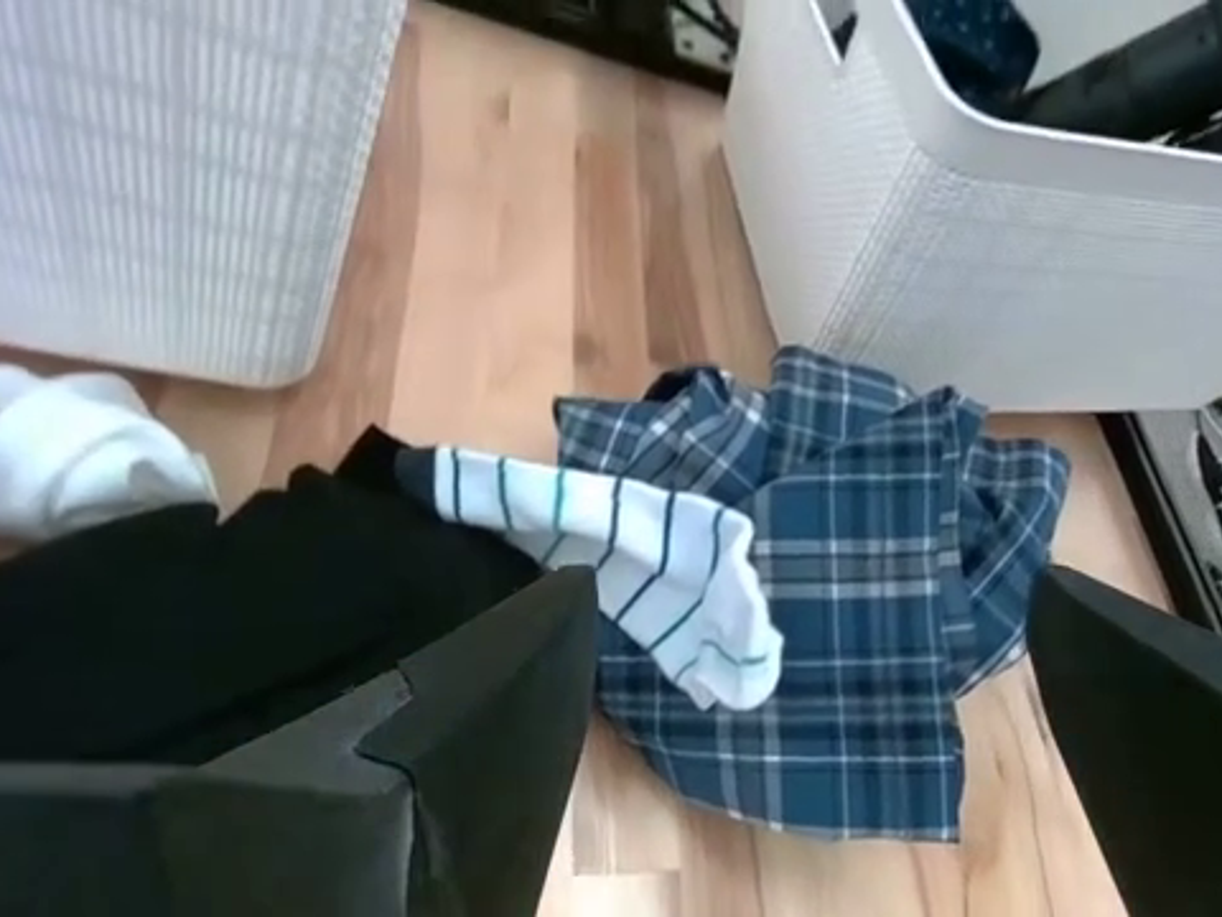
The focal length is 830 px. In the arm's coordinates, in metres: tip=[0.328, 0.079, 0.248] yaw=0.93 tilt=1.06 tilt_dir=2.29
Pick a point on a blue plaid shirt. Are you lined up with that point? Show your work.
Blue plaid shirt: at (874, 561)
Where the gripper would land, going straight down: (498, 915)
Gap right in the image ≈ 0.111 m
Gap up in the image ≈ 0.116 m
Image right, in the arm's axes = (cos(yaw), sin(yaw)) = (cos(0.93), sin(0.93)) = (0.598, 0.802)
Image up, in the arm's axes = (-sin(yaw), cos(yaw)) = (-0.802, 0.598)
Move = gap right * image right + gap up * image up = 0.111 * (0.598, 0.802) + 0.116 * (-0.802, 0.598) = (-0.027, 0.158) m
New position = tip + move = (0.328, 0.079) + (-0.027, 0.158) = (0.301, 0.237) m
Distance to move = sqrt((-0.027)^2 + 0.158^2) = 0.160 m
Lined up (within 0.02 m)? 0.160 >= 0.02, so no
